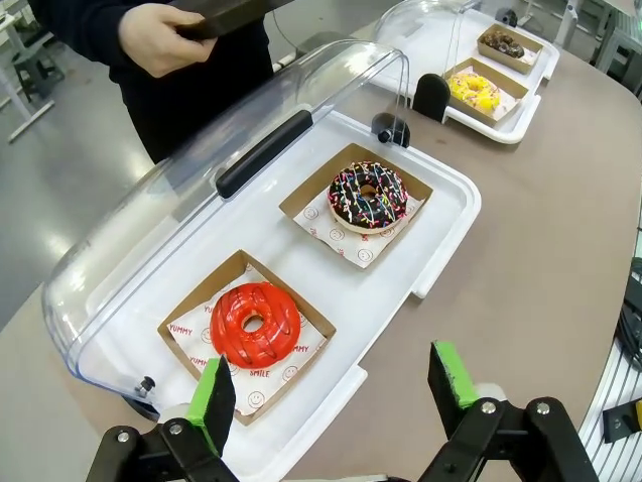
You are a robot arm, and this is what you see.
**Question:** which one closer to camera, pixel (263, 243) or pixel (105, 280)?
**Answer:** pixel (105, 280)

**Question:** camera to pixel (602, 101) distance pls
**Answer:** 59.3 cm

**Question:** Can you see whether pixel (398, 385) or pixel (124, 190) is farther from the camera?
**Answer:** pixel (124, 190)

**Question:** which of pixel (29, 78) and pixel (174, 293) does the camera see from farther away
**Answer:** pixel (29, 78)

